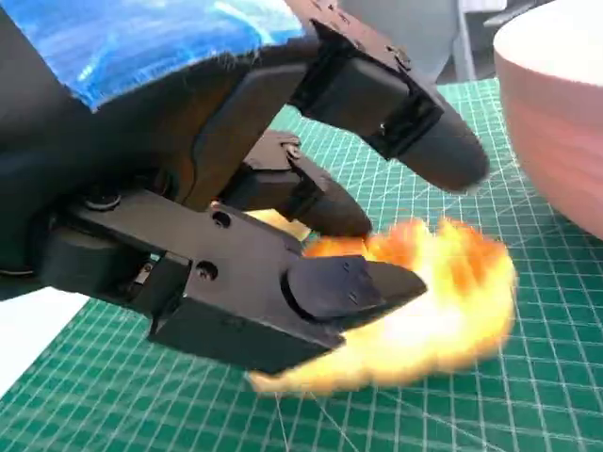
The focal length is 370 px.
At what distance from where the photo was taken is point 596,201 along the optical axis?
0.428 feet

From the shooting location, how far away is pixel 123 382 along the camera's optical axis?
0.176 m

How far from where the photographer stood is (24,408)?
177 mm

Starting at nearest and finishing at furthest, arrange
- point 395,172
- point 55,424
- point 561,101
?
point 561,101, point 55,424, point 395,172

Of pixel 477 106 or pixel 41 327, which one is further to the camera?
pixel 477 106

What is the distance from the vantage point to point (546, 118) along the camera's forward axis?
129mm

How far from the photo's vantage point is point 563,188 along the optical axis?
0.465 ft

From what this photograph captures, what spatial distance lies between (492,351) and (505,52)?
0.128 m

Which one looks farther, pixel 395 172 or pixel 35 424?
pixel 395 172

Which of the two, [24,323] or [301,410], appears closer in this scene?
[301,410]

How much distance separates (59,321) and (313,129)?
0.899 feet

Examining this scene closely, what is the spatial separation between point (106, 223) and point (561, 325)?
0.170 m

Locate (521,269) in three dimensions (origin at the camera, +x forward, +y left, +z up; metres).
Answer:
(0.176, -0.106, -0.020)

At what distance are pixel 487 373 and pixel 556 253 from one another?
79mm

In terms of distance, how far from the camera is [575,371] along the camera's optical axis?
0.441 ft

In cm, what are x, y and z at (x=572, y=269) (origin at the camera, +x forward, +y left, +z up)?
(17.0, -12.7, -1.9)

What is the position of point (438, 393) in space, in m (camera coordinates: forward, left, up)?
(0.140, -0.053, -0.063)

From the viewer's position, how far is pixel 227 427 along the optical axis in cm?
14.8

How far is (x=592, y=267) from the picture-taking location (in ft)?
0.554

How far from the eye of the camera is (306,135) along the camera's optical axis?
37.1 cm

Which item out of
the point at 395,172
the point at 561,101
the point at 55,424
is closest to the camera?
the point at 561,101
